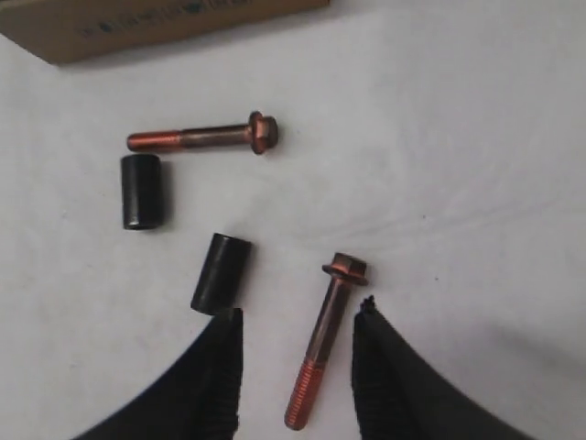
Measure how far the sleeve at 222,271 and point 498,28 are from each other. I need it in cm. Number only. 16.2
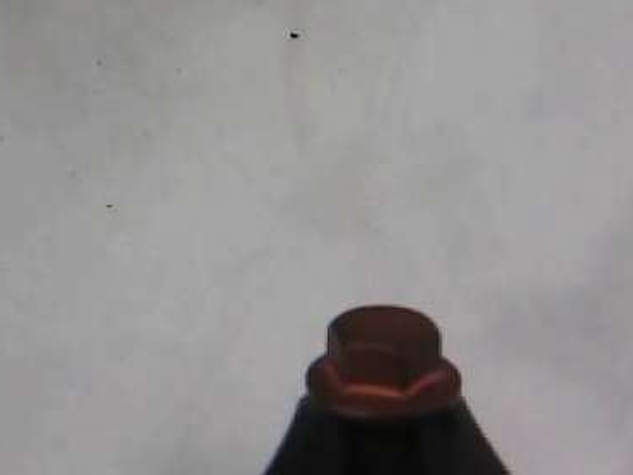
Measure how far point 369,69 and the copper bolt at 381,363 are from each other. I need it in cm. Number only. 22.6
